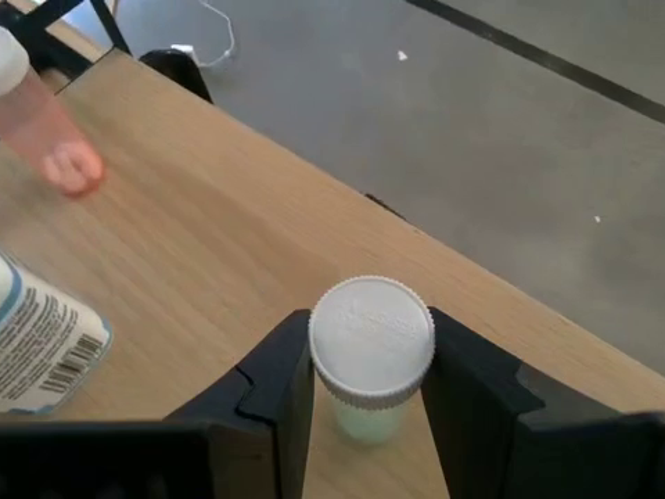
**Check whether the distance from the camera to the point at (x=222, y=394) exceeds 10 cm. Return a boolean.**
False

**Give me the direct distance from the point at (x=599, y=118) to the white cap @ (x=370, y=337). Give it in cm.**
164.6

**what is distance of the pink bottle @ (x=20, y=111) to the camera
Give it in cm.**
14.0

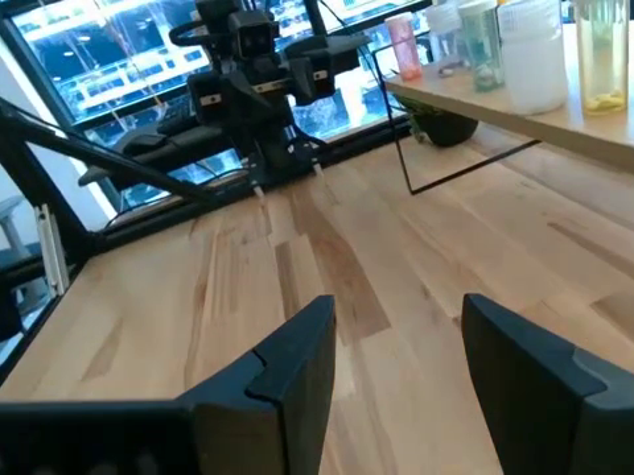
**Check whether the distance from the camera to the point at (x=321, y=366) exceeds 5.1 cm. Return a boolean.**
True

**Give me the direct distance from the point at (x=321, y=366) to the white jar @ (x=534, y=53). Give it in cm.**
22.8

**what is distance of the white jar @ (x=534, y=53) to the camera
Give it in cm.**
22.7

